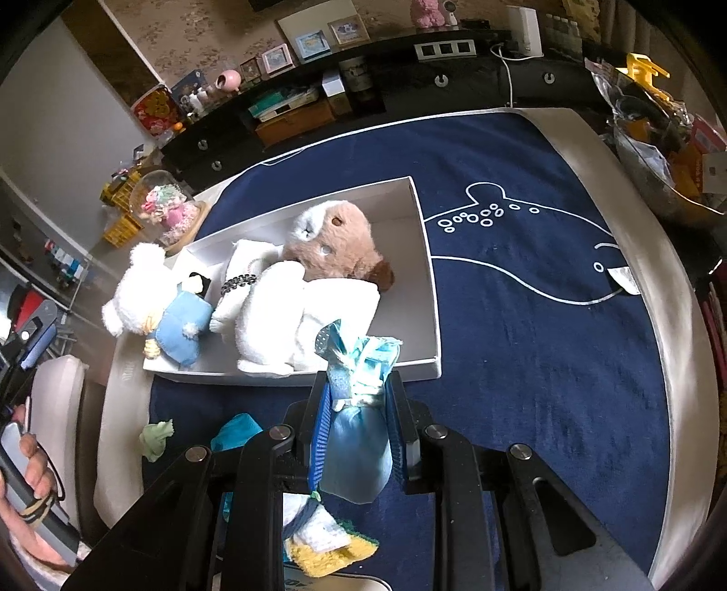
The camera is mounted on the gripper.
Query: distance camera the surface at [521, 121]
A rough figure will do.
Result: 29 centimetres
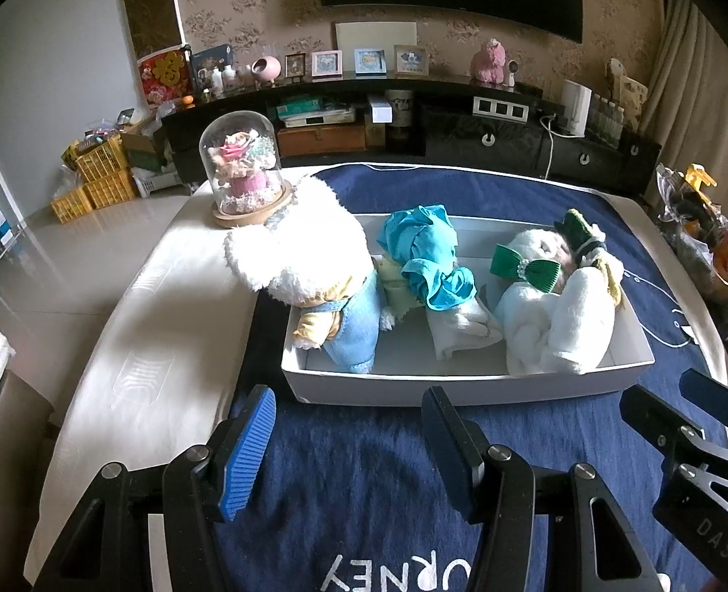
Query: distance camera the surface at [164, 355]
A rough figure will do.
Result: 25 centimetres
